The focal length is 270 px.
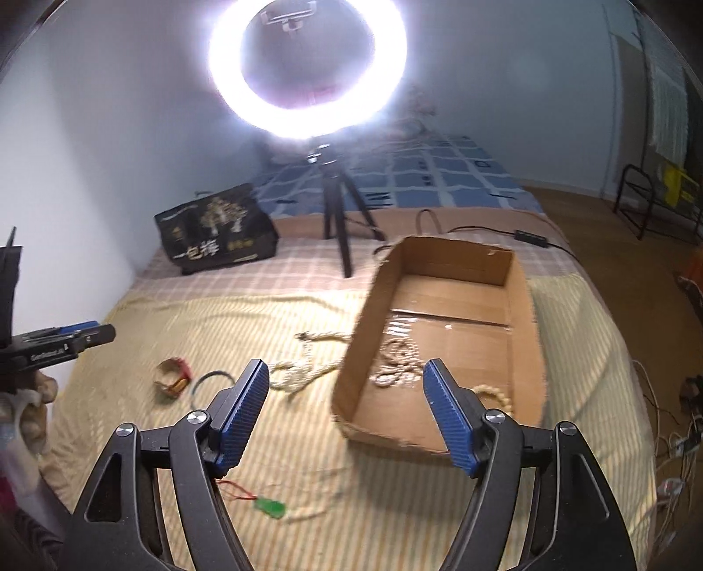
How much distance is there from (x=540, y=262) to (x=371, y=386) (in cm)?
34.2

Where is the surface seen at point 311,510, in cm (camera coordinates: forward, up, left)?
(18.1, -19.4, 3.0)

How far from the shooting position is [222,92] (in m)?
0.27

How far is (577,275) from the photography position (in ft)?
1.03

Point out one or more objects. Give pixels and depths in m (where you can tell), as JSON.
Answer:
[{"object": "red string", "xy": [268, 507]}, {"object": "cardboard box", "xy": [360, 352], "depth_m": 0.257}, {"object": "tripod", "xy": [341, 229], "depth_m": 0.402}, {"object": "pearl strand", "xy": [395, 360]}, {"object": "bead bracelet", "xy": [496, 393]}, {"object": "black printed bag", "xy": [215, 229], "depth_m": 0.450}]

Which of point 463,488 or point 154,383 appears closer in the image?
point 463,488

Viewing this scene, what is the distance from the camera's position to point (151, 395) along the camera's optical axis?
286 mm

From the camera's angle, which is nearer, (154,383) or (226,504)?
(226,504)

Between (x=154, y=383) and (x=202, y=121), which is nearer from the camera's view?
(x=154, y=383)

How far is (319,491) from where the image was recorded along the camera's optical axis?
195 millimetres

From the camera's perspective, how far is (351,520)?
170 millimetres

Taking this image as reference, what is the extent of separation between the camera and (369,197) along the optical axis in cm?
66.2

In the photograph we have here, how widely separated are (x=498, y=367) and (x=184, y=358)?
40.5cm

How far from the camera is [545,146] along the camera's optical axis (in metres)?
1.15

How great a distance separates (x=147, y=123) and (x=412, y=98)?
35.69 inches

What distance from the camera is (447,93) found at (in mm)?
1112

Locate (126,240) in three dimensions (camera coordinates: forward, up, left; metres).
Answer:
(0.498, 0.129, 0.543)

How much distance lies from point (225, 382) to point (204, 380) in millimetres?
34
